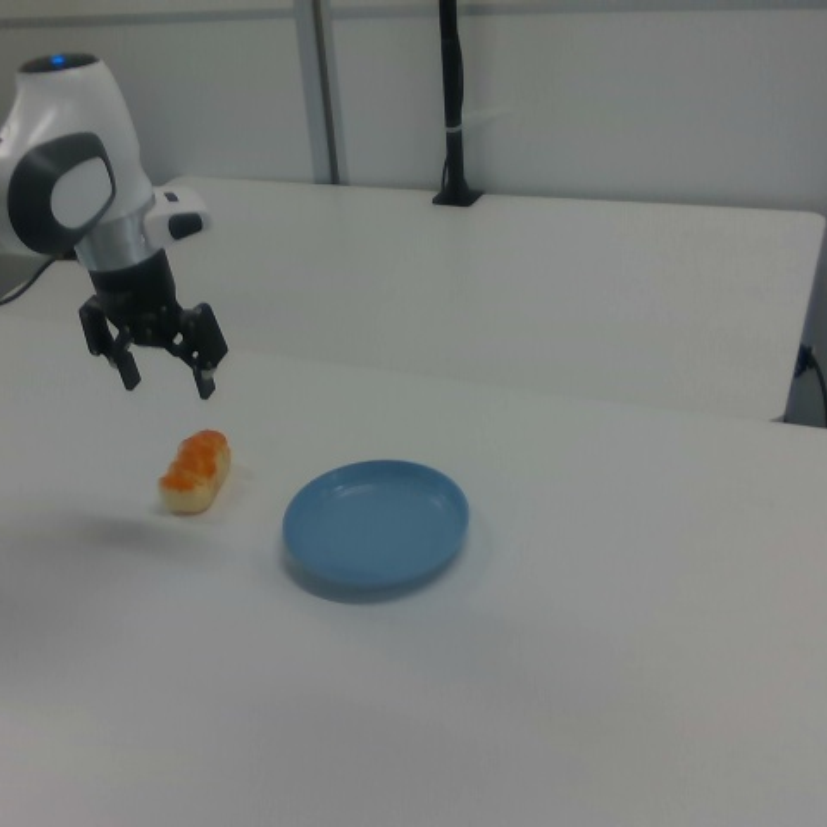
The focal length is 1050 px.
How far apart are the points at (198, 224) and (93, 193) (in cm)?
13.2
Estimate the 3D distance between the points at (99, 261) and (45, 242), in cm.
10.7
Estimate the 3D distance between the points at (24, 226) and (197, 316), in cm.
21.3
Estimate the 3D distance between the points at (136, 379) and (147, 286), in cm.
15.7
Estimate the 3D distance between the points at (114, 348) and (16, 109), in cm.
28.2
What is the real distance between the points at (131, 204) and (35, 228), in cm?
12.0
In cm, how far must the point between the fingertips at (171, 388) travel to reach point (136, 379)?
4.5
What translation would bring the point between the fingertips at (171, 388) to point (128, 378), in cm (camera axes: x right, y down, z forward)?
-4.6, -1.1, 0.5
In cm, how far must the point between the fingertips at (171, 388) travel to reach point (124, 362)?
5.5
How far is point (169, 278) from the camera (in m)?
1.00
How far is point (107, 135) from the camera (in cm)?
88.8
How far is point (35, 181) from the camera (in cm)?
82.1
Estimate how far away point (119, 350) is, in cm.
105.7
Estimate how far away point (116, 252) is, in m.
0.94
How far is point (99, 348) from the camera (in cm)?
107.6
